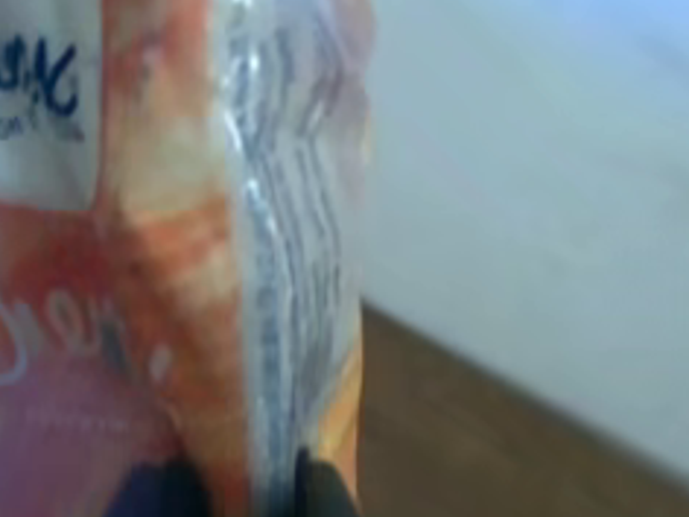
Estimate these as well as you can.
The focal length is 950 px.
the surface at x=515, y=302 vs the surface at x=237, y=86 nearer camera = The surface at x=237, y=86.
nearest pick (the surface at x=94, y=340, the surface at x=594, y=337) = The surface at x=94, y=340.
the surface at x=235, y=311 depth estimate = 80 mm.
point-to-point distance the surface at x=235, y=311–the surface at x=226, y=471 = 14 mm.
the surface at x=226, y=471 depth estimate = 82 mm.
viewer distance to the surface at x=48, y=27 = 77 mm.
